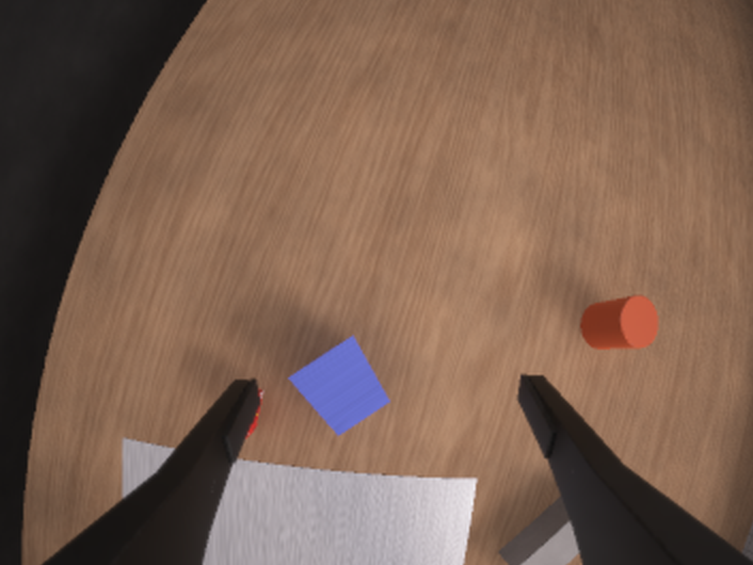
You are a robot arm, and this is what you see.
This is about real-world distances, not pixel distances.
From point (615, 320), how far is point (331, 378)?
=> approx. 20.4 cm
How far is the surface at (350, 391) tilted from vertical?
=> approx. 42°
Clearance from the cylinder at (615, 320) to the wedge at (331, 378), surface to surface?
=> approx. 16.6 cm
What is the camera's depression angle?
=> approx. 79°
